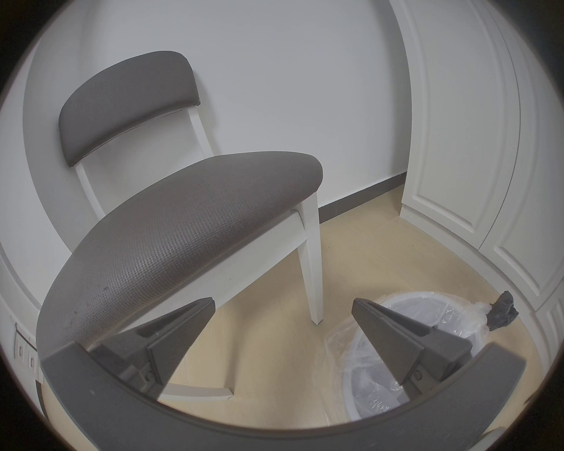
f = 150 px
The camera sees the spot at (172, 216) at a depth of 10 centimetres.
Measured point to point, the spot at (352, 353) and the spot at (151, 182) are 63 centimetres apart.
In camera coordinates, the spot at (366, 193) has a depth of 78 centimetres.
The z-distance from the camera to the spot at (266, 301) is 48 centimetres.
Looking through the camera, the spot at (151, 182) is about 37 centimetres away.
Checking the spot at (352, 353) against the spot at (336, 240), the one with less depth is the spot at (352, 353).
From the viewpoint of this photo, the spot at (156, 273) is 7 centimetres away.
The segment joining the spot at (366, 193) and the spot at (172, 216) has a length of 90 centimetres.
